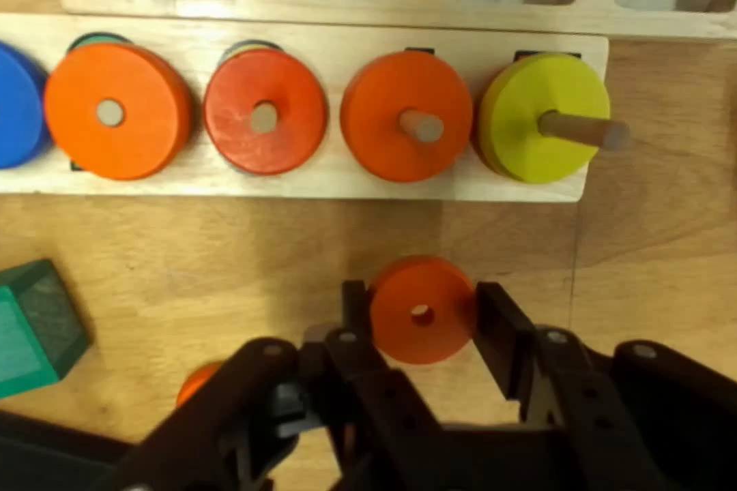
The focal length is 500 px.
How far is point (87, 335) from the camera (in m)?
0.192
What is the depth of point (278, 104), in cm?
14.7
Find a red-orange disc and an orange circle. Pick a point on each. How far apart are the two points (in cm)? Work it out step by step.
Red-orange disc: at (262, 77), depth ≈ 14.4 cm
Orange circle: at (107, 72), depth ≈ 13.3 cm
Offset in the image plane ≈ 3.9 cm
Depth offset = 14.4 − 13.3 = 1.1 cm
Total distance = √(offset in the image plane² + depth offset²) = √(3.9² + 1.1²) = 4.1 cm
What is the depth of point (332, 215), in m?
0.183
